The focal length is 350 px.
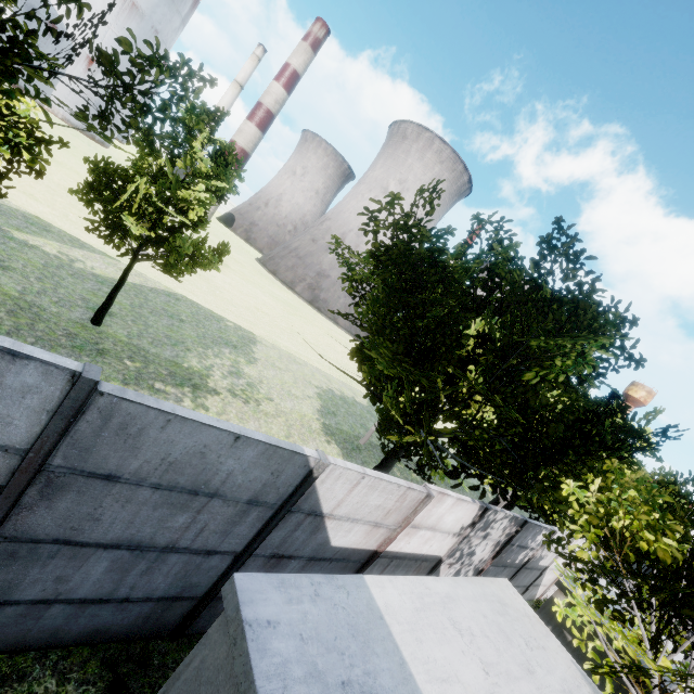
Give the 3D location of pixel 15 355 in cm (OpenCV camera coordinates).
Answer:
(-264, 6, 277)

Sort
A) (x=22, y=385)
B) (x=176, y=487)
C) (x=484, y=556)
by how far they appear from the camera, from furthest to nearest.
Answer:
(x=484, y=556) → (x=176, y=487) → (x=22, y=385)

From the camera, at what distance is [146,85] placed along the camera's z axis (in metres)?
70.5

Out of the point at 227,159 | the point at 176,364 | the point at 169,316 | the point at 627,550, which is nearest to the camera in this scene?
the point at 627,550

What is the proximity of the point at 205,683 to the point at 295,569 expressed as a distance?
361 centimetres

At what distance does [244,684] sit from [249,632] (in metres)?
0.25

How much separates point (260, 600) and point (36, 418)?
8.13ft

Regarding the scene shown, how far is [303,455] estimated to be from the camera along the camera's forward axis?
14.9 ft

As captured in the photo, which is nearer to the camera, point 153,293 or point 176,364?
point 176,364

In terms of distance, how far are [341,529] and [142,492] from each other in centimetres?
331

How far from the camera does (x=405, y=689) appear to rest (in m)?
2.77

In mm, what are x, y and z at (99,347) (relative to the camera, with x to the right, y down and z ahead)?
(-7459, 16, 10445)

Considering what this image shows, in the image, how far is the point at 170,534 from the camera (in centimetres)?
422

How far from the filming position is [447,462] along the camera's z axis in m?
10.2

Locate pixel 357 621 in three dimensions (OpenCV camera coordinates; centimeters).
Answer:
(9, 241, 304)

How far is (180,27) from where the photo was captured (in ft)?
224

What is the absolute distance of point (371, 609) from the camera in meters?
3.28

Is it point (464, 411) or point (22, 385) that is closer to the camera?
point (22, 385)

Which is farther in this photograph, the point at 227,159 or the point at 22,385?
the point at 227,159

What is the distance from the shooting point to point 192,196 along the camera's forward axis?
10.1 metres

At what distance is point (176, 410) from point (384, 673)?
291cm

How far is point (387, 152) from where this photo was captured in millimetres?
77438

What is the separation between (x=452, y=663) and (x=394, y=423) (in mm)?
6255
